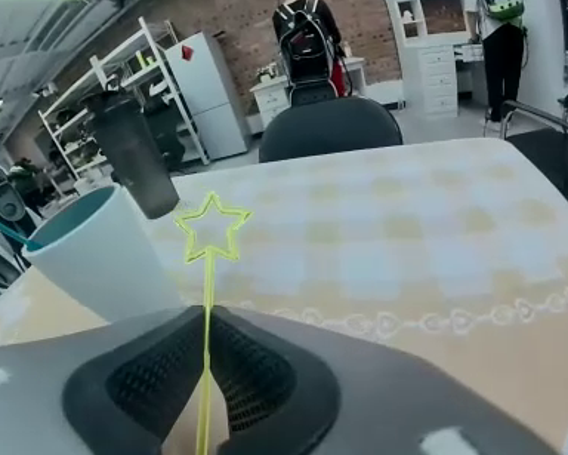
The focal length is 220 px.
A string stretched from the surface at (271,64) to the cup @ (98,246) would measure 304.4 cm.
The surface at (271,64) is at a depth of 238.5 cm.
The distance between the camera and the cup @ (98,246) comes out to 9.5 cm.
Between the surface at (357,134) and the surface at (31,60), the distance is 488.0 cm.
